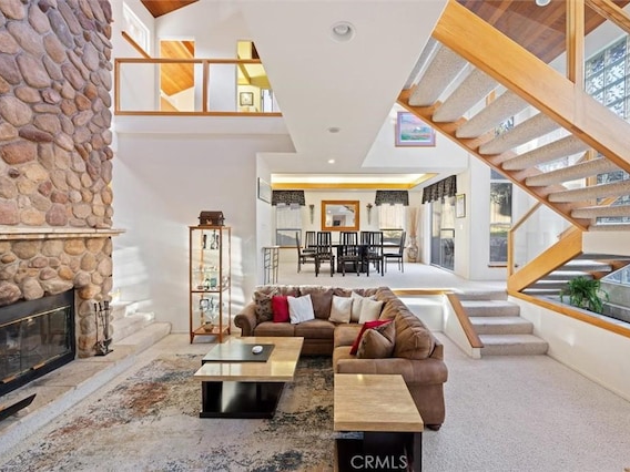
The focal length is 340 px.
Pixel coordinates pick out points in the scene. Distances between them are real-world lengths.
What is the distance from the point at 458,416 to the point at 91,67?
4988 millimetres

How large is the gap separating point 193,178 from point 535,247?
503 cm

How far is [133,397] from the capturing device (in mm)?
3189

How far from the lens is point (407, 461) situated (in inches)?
76.9

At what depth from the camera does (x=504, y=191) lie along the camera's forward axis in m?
6.38

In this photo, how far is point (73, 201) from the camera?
11.7 ft

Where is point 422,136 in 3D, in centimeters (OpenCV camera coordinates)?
(193, -178, 606)

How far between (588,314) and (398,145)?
3.77 metres

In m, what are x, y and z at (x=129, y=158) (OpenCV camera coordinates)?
(-2.71, -1.13, 5.15)

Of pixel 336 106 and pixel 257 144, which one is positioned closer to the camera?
pixel 336 106

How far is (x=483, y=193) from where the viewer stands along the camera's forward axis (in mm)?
6298

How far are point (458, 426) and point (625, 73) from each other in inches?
177

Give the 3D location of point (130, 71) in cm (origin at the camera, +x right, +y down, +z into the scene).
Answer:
(-286, -256, 545)

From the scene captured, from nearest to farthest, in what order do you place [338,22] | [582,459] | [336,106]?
1. [338,22]
2. [582,459]
3. [336,106]

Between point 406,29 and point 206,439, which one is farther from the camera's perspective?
point 206,439

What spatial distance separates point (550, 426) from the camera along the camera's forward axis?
261 cm

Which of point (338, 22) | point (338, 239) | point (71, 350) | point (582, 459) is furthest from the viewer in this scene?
point (338, 239)

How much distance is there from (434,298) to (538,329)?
140cm

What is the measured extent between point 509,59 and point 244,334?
3674mm

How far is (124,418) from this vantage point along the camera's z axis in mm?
2829

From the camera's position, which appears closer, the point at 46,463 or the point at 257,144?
the point at 46,463

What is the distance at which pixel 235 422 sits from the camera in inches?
107

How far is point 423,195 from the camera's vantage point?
9314mm
